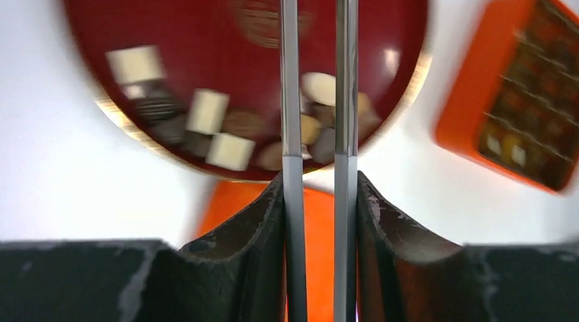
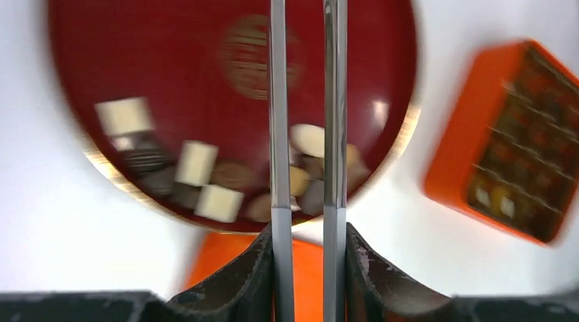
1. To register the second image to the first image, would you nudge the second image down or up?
up
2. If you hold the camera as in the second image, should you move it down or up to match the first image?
down
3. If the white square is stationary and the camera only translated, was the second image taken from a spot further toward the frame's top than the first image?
yes
